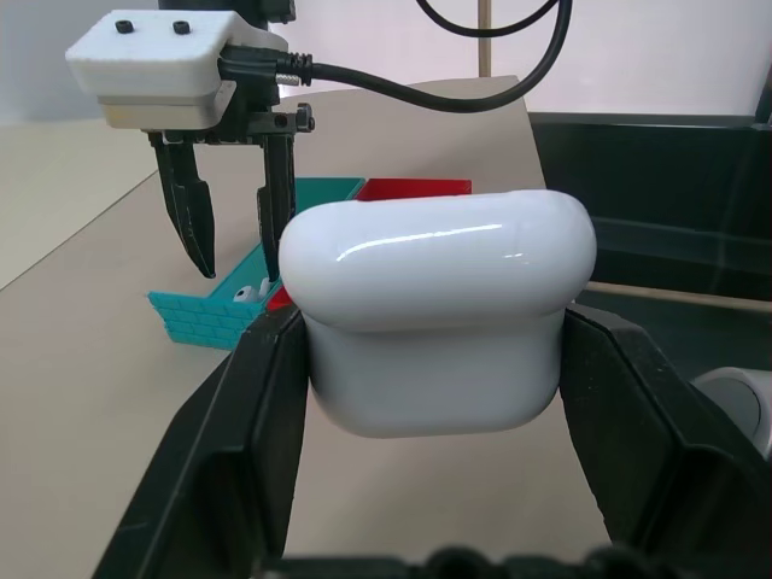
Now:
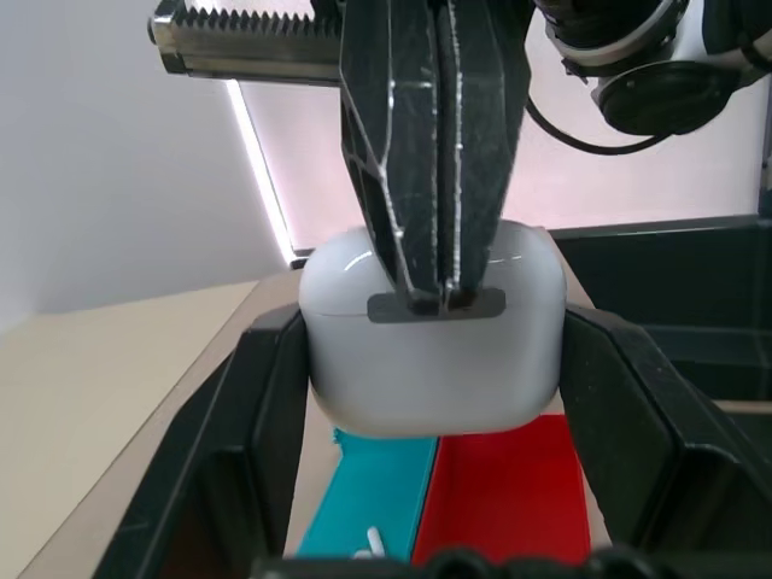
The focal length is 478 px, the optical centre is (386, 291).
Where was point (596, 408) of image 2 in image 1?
on the gripper
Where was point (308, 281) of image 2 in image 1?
moved
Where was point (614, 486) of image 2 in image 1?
on the gripper
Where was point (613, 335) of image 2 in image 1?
on the gripper
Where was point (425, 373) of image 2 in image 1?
moved
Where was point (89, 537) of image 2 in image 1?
[74, 256]
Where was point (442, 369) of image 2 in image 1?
moved
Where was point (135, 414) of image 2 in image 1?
[117, 189]
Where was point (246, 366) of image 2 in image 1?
on the gripper
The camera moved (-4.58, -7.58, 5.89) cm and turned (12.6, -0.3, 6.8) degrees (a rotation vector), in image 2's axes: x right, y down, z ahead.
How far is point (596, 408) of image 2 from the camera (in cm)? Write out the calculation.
Same point in image 1: it moves with the camera, so can't triangulate
Depth ≈ 7.9 cm
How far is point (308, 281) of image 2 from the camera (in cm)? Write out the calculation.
Same point in image 1: it moved, so can't triangulate
Depth ≈ 8.9 cm
